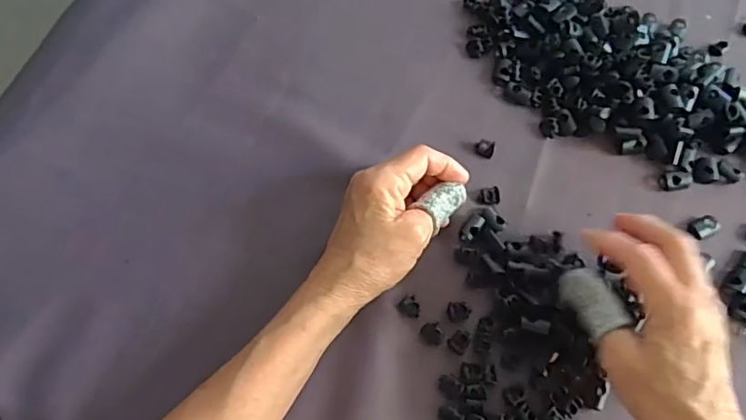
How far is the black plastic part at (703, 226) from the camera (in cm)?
40.1
